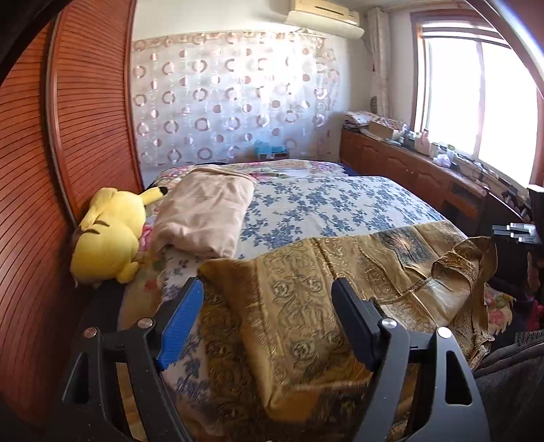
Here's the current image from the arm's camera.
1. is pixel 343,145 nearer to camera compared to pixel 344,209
nope
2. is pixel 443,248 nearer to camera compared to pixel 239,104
yep
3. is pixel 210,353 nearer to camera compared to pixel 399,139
yep
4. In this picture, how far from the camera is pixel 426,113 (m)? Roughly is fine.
1.4 m
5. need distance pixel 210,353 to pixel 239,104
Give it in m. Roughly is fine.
2.1 m
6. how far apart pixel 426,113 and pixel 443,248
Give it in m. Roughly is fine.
2.0 m
